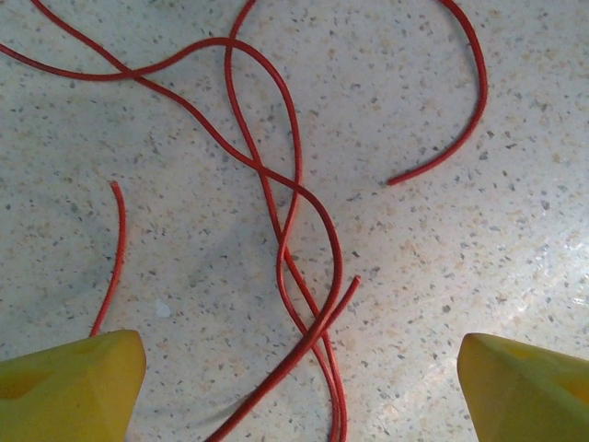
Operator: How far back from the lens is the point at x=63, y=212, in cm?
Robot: 18.6 cm.
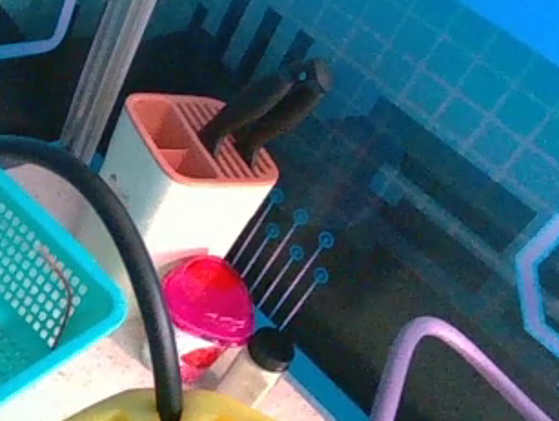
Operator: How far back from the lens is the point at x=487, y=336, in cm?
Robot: 71.7 cm.
